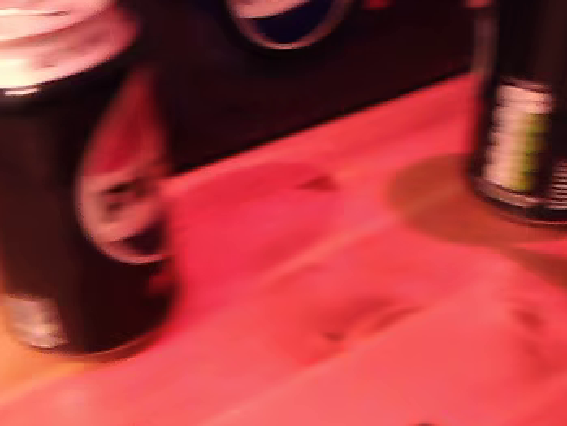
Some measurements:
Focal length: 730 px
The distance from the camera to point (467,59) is 40 cm.
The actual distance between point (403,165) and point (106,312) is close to 16 cm.
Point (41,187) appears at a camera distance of 20 cm.
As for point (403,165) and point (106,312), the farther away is point (403,165).
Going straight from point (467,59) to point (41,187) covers 27 cm.
